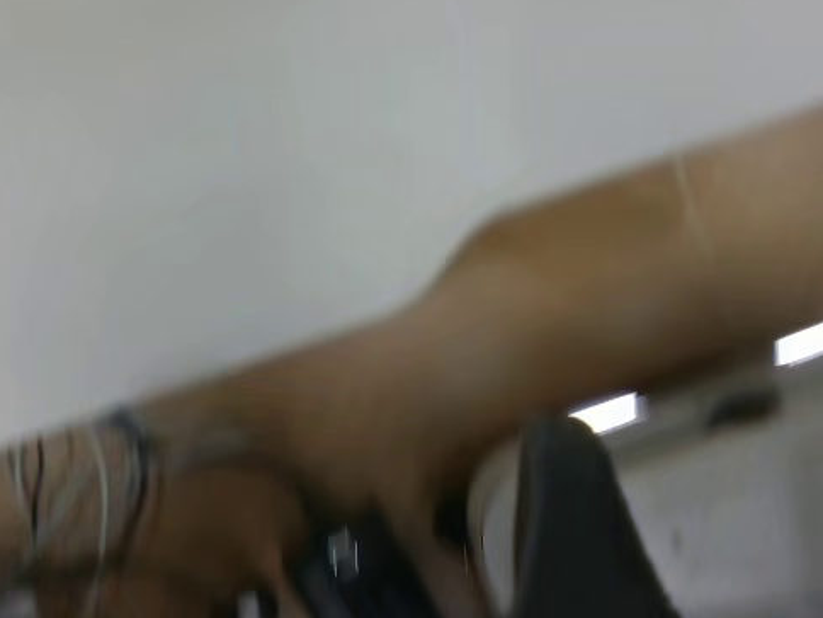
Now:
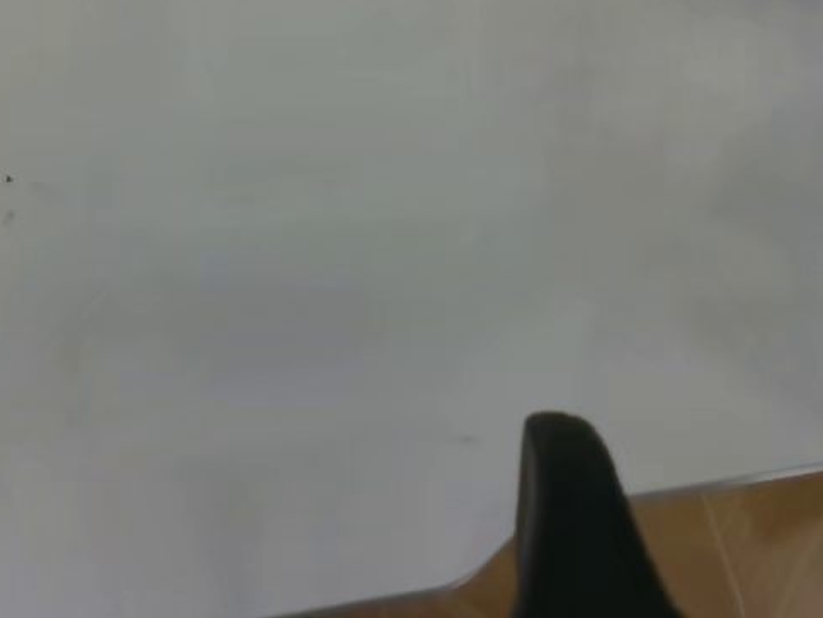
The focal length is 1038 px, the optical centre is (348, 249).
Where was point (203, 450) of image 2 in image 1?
[110, 215]
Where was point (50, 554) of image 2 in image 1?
out of view
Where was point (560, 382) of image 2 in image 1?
[490, 78]
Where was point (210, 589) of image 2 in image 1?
[148, 356]
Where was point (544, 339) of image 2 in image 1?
[469, 30]
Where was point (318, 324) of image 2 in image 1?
[212, 51]
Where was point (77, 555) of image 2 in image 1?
[0, 345]
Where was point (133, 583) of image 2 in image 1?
[67, 362]
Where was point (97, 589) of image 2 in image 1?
[31, 375]
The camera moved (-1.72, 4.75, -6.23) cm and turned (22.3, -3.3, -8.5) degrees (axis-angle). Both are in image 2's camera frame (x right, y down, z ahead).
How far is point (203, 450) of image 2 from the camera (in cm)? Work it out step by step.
Same point in image 1: (110, 215)
Lens distortion: small
Without the rotation = (110, 215) rotated by (-22.3, 3.3, 8.5) degrees = (137, 598)
Shift in y = 598 - 450 = 148 px
Pixels from centre = 598 - 249 = 349 px
Depth = (focal length × move down - pixels from centre × move ahead) / shift = (1038 × 4.75 - 349 × (-6.23)) / 148 = (4930.5 - (-2174.27)) / 148 = 7104.77 / 148 = 48.0 cm
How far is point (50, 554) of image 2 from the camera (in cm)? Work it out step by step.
Same point in image 1: out of view, so can't triangulate
Estimated depth ≈ 45.6 cm
